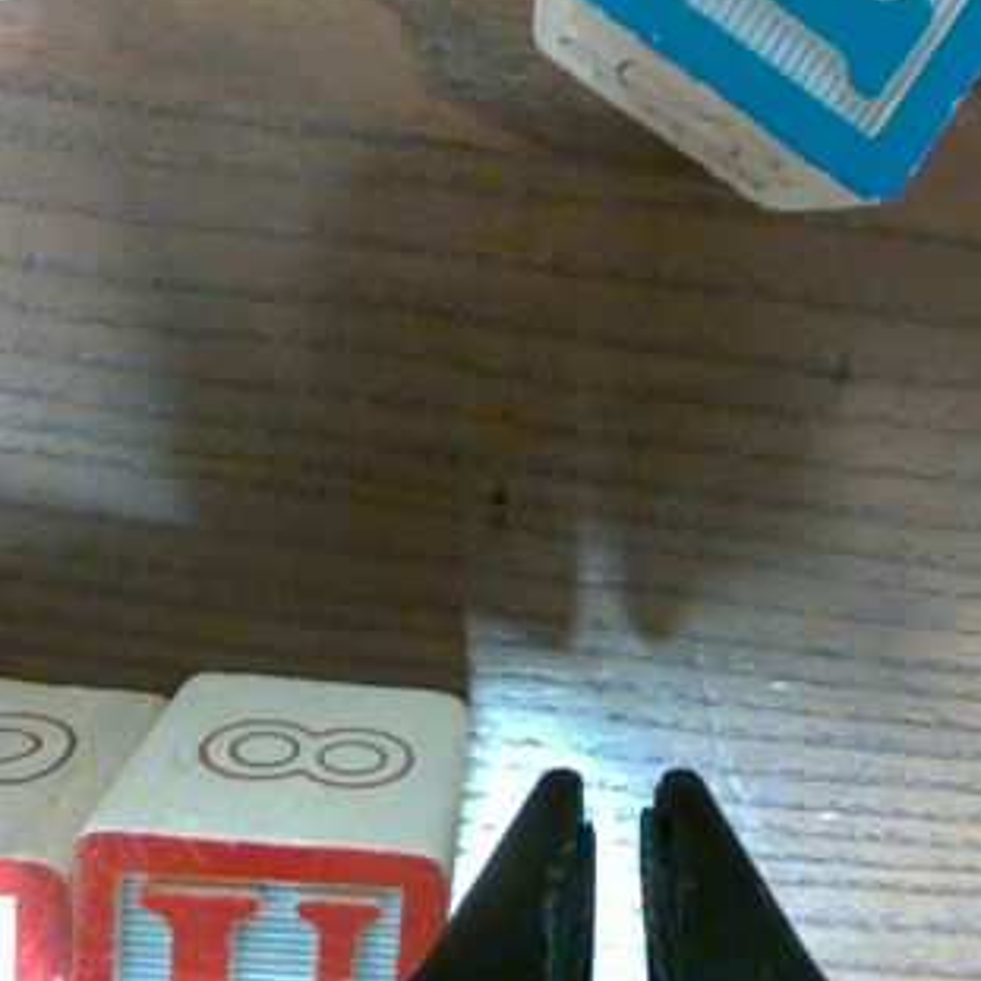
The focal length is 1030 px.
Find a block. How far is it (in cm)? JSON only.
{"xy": [269, 840], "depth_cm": 8.2}
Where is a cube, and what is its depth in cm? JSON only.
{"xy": [780, 23], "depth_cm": 7.1}
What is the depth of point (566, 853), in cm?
7.7
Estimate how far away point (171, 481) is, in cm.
10.4
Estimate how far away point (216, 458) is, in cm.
10.4
